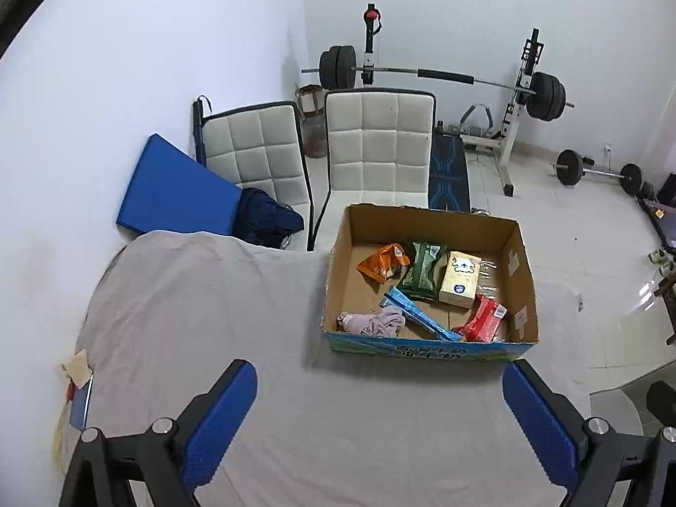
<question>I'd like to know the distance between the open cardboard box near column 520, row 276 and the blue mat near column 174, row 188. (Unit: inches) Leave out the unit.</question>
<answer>35.5</answer>
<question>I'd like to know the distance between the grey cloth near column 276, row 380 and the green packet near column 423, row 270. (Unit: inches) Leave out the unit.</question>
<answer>12.4</answer>
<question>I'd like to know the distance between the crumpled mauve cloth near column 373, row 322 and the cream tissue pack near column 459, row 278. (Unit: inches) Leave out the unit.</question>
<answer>6.6</answer>
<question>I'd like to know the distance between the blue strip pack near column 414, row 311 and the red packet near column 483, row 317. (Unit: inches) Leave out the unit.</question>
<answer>4.7</answer>
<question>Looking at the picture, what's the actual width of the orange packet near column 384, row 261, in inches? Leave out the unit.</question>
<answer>2.2</answer>
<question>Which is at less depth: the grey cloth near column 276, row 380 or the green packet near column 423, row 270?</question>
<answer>grey cloth</answer>
